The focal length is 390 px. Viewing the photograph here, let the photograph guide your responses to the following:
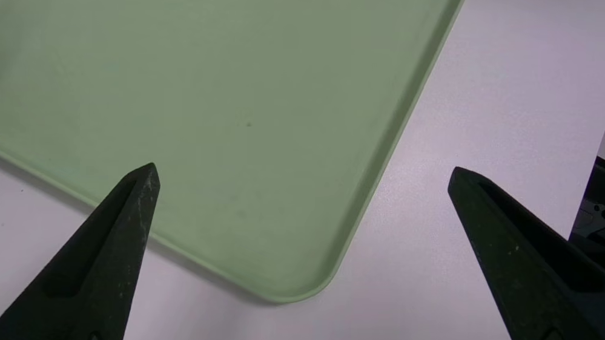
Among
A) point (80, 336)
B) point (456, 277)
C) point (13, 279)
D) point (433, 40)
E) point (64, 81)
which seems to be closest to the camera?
point (80, 336)

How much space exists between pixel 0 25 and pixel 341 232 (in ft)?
0.79

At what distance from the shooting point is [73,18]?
23.5 centimetres

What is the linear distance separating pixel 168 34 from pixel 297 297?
0.593 feet

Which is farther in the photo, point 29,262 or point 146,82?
point 146,82

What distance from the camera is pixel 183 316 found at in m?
0.21

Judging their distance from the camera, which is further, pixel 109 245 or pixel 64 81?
pixel 64 81

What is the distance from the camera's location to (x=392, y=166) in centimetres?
26.1

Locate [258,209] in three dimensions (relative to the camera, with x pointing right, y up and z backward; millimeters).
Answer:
(-27, -24, -234)

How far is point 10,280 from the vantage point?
19.9 cm

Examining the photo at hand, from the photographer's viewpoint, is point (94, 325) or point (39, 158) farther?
point (39, 158)

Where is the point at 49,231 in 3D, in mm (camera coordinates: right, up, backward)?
(-144, -35, -208)

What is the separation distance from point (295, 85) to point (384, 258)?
0.406ft

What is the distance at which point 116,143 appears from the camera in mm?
224

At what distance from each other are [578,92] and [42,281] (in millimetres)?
356

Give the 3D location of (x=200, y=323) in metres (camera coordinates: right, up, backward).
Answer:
(-0.058, -0.088, -0.215)

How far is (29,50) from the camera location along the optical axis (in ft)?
0.74

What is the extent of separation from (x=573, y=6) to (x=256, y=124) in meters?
0.27

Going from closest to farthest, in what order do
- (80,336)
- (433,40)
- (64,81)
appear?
1. (80,336)
2. (64,81)
3. (433,40)

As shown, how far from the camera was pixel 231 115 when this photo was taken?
243mm

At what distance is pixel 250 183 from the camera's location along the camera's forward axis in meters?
0.24

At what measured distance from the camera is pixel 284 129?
0.25 meters
